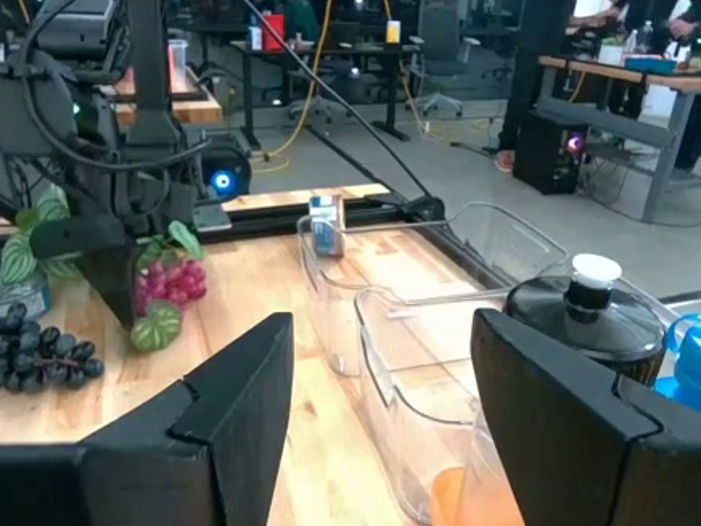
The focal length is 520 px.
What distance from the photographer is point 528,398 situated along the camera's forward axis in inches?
3.26

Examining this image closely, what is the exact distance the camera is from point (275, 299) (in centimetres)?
62.6

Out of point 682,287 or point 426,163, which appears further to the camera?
point 426,163

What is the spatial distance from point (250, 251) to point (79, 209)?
0.321 m

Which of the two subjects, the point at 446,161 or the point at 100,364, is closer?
the point at 100,364

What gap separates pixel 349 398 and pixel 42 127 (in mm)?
327

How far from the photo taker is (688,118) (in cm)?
323.3

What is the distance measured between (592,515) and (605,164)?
413.7cm

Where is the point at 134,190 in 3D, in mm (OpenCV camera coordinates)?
(-194, -65, 466)

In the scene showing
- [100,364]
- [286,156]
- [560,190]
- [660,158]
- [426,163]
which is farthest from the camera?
[426,163]

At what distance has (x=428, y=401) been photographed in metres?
0.481

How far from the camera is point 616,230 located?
3140 mm

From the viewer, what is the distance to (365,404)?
47.4cm

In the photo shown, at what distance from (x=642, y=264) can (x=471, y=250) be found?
2.423 metres

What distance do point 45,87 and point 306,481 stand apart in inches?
13.52

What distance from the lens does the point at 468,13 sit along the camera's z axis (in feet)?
15.151

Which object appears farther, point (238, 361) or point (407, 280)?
point (407, 280)

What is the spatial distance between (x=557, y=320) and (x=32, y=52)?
39.0 centimetres

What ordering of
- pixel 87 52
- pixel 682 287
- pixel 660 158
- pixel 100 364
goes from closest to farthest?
1. pixel 87 52
2. pixel 100 364
3. pixel 682 287
4. pixel 660 158

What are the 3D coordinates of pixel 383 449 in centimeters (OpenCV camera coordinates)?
(2.7, 15.1, 42.8)

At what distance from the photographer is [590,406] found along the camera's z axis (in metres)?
0.067

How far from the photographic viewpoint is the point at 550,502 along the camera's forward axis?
78 millimetres

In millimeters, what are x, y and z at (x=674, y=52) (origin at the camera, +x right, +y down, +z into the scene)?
(1834, -1193, 2942)
